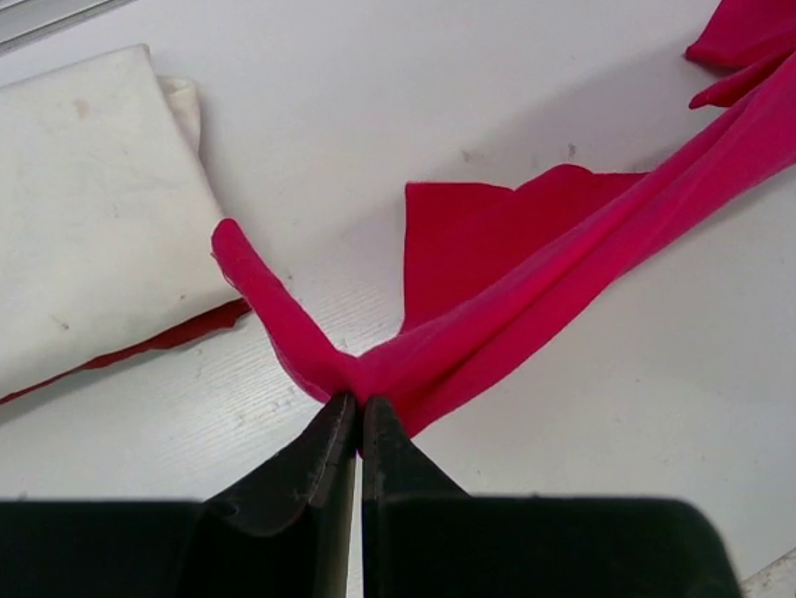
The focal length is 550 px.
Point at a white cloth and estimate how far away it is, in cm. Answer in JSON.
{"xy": [79, 213], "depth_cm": 37.5}
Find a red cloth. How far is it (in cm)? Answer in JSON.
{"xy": [476, 334], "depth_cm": 16.6}
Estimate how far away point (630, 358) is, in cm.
48.2
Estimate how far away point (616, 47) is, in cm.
51.4
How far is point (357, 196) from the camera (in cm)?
48.0
